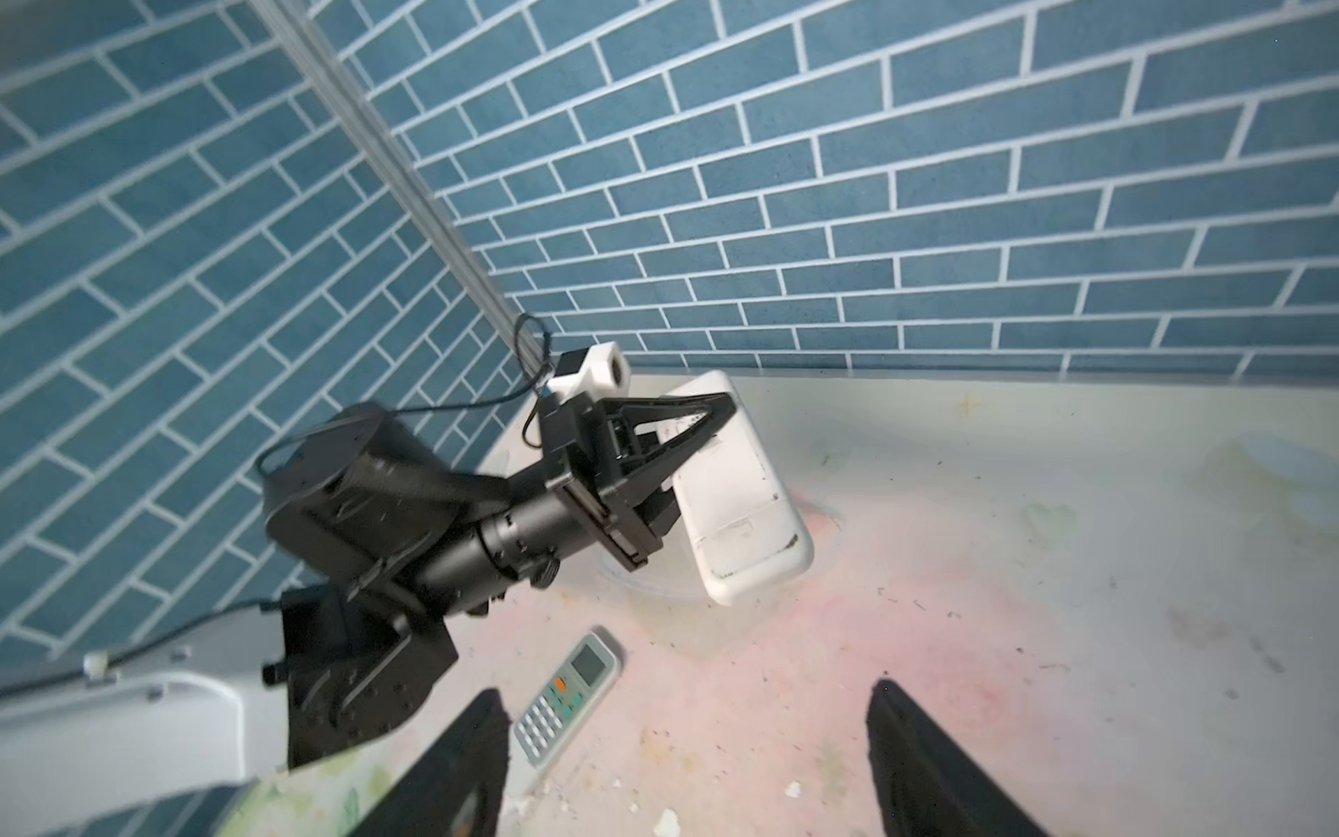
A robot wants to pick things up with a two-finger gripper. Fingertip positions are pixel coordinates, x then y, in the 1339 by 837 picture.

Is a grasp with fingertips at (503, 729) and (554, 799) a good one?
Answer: No

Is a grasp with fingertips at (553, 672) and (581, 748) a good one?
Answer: Yes

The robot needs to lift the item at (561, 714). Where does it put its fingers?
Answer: [[556, 660], [607, 721]]

